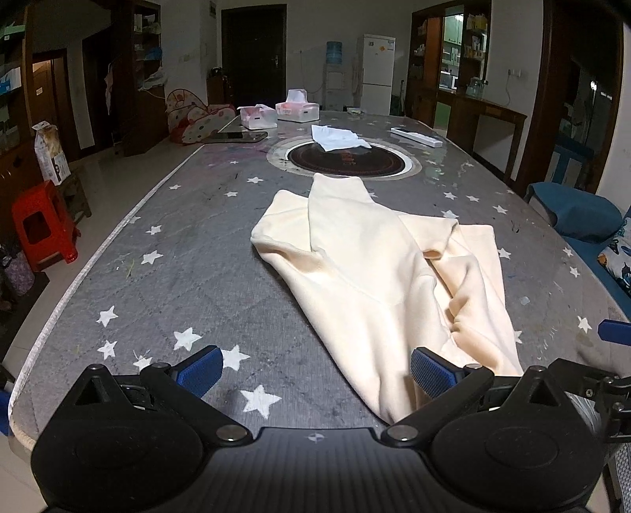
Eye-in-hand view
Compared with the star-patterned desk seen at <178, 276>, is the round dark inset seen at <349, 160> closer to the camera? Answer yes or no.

no

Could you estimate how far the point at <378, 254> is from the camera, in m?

0.272

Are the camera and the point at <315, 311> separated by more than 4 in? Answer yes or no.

yes

